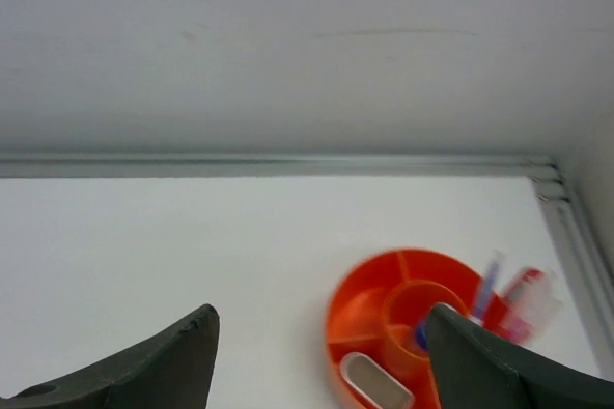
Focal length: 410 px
- Are the gripper fingertips closer than 10 centimeters to the blue pen? True or false?
= false
